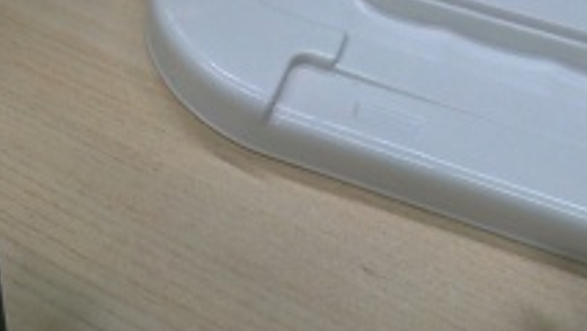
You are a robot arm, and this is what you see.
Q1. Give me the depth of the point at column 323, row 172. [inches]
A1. 4 inches

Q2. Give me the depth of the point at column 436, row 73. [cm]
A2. 12 centimeters

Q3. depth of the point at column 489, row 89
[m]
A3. 0.12 meters

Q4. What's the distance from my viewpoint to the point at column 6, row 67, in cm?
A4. 12 centimeters

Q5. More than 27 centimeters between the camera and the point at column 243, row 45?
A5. no

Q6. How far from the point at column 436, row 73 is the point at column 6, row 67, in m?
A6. 0.09 meters

